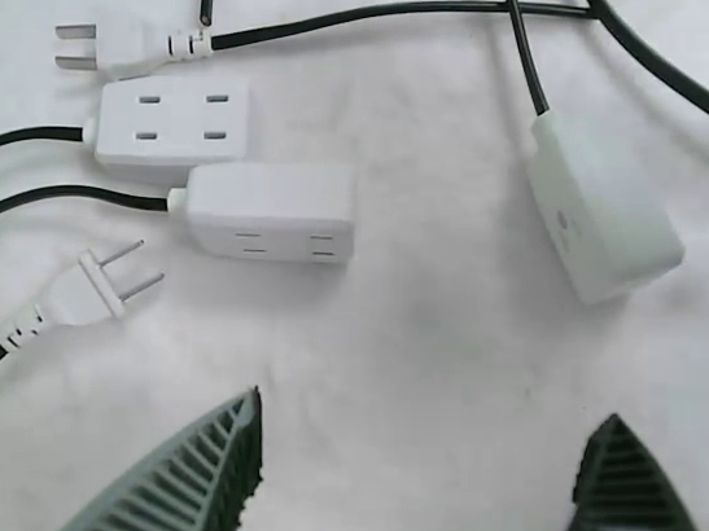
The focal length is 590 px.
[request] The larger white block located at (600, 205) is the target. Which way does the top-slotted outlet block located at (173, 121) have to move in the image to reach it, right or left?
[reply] right
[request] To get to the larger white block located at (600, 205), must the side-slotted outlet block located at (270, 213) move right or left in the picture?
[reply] right
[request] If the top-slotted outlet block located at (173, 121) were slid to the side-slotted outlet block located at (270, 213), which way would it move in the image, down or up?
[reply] down
